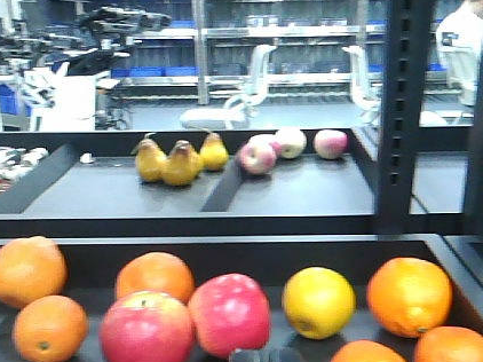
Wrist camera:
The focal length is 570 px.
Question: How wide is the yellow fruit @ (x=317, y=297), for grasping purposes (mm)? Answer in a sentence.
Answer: Side to side, the width of the yellow fruit @ (x=317, y=297) is about 82mm.

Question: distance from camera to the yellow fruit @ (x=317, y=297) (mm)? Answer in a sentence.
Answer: The estimated depth of the yellow fruit @ (x=317, y=297) from the camera is 643mm.

